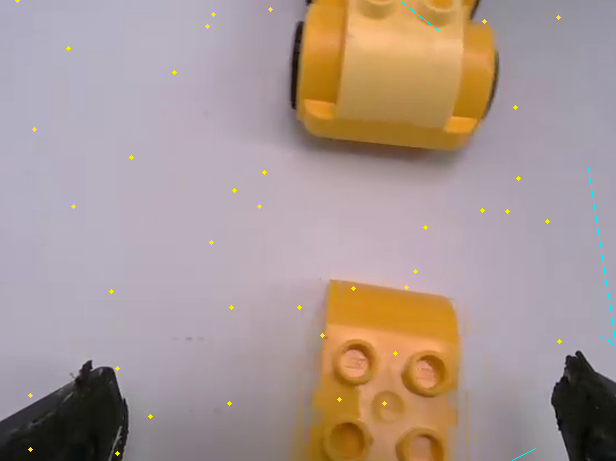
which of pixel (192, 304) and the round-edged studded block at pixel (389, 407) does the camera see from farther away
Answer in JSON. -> {"estimate": "pixel (192, 304)"}
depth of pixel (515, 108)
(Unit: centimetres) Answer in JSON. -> {"estimate_cm": 15.5}
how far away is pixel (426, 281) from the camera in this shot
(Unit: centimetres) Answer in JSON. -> {"estimate_cm": 12.8}
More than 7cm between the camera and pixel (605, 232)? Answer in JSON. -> {"estimate": true}
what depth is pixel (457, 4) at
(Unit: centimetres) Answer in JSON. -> {"estimate_cm": 11.6}
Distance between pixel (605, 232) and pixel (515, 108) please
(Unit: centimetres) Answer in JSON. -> {"estimate_cm": 5.3}
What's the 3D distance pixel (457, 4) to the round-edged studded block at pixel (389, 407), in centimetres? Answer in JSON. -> {"estimate_cm": 10.4}
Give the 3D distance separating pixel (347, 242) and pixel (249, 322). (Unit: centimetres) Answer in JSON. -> {"estimate_cm": 3.7}
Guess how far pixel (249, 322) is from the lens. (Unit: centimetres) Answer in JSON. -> {"estimate_cm": 12.2}
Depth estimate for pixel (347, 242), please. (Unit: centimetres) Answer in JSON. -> {"estimate_cm": 13.2}
